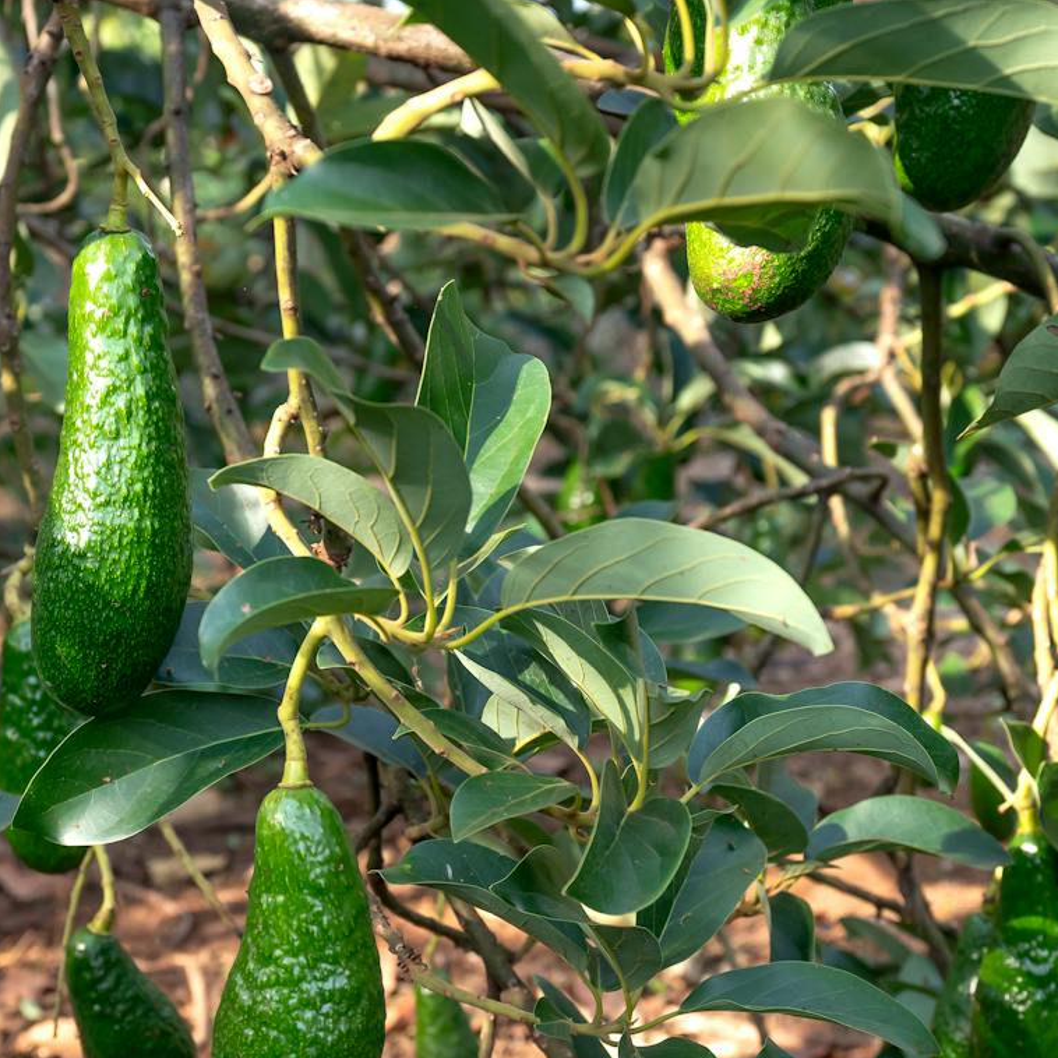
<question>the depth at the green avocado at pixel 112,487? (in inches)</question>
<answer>30 in or so.</answer>
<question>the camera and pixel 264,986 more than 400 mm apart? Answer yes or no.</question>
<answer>Yes.</answer>
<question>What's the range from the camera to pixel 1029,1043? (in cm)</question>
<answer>102 cm.</answer>
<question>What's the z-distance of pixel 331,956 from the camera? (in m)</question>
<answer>I'd say 0.75 m.</answer>
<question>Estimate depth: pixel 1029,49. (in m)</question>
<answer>The depth is 0.65 m.</answer>
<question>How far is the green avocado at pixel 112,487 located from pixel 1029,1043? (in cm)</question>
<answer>Approximately 53 cm.</answer>
